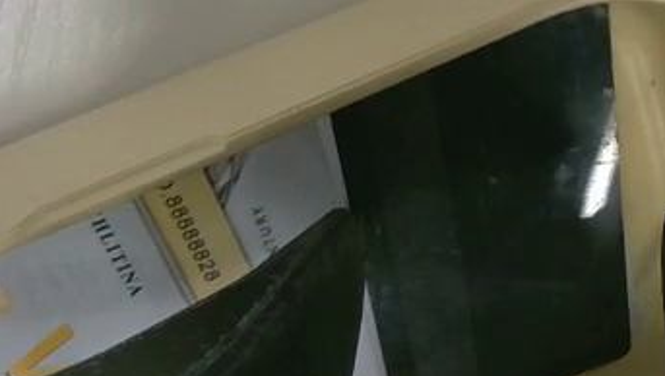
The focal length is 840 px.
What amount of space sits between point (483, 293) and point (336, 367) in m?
0.045

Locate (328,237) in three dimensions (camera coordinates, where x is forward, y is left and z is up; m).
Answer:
(0.133, 0.000, -0.007)

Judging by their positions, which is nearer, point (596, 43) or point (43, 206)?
point (43, 206)

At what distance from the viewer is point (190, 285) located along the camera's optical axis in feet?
0.511

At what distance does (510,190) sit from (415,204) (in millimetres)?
19

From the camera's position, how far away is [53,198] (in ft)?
0.366

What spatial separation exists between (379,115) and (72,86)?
1.94 inches

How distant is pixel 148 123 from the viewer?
0.127 m

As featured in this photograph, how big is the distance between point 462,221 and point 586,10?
0.151ft

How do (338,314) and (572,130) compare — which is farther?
(572,130)

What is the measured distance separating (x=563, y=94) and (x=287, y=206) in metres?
0.054

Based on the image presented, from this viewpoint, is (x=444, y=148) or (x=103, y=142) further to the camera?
(x=444, y=148)

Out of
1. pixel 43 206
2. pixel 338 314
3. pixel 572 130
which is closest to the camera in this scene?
pixel 43 206

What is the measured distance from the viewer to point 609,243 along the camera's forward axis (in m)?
0.166

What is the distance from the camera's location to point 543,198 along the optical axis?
160mm

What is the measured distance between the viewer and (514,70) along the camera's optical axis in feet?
0.489

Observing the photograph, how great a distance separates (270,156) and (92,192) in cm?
4.3

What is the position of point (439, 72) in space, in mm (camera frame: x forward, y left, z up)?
(147, -19, 20)

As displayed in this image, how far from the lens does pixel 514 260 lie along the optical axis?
16.4 cm

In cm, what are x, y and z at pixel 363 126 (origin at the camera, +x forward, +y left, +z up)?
(14.9, -0.6, 1.1)

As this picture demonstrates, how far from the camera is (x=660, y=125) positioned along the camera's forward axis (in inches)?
6.29

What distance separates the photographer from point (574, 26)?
14.7 cm

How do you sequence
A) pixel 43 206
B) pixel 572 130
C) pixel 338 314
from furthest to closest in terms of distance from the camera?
pixel 572 130
pixel 338 314
pixel 43 206
